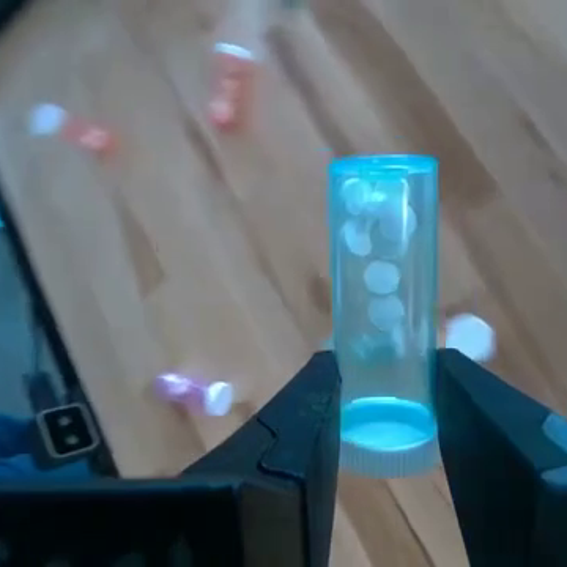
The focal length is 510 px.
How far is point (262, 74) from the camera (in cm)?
43.7
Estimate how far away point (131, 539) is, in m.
0.036
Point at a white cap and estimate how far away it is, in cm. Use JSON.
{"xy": [466, 329], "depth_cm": 30.2}
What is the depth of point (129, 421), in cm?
45.8
